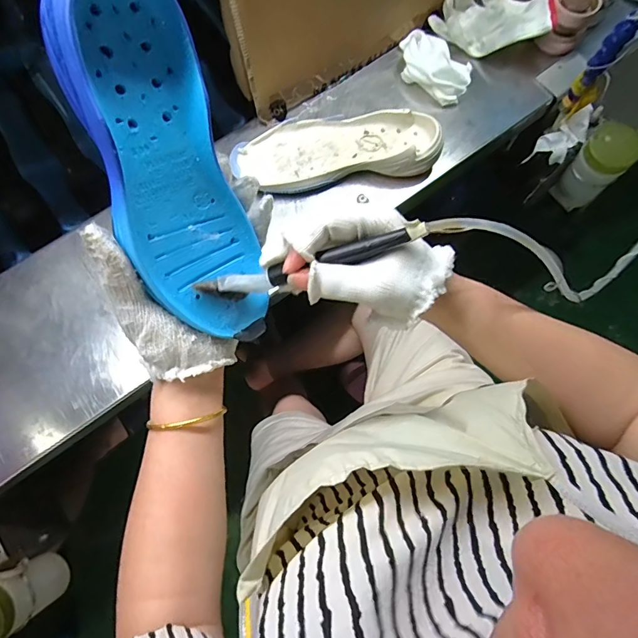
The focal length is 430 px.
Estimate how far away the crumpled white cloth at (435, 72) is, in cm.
63.2
